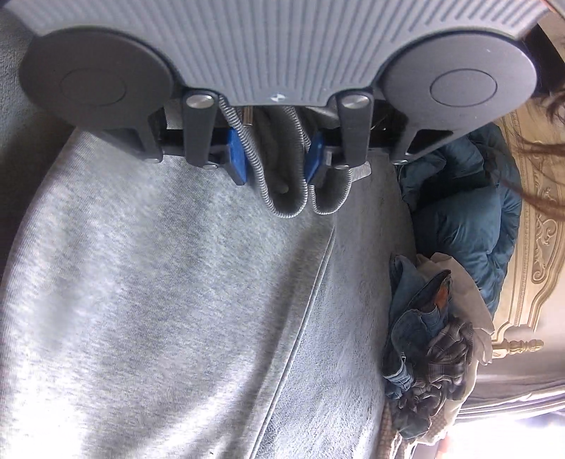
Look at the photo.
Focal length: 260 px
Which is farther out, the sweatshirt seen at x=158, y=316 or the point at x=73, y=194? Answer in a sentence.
The more distant is the sweatshirt seen at x=158, y=316.

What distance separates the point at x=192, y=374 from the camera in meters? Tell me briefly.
0.134 m or so.

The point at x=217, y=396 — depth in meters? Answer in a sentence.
I'd say 0.144 m.

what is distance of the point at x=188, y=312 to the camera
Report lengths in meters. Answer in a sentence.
It's about 0.140 m away.

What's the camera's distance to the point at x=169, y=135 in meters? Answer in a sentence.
I'd estimate 0.090 m.

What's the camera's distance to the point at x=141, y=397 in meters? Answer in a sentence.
The camera is 0.105 m from the point at x=141, y=397.

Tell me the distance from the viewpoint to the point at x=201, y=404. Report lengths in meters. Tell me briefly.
Depth: 0.133 m.

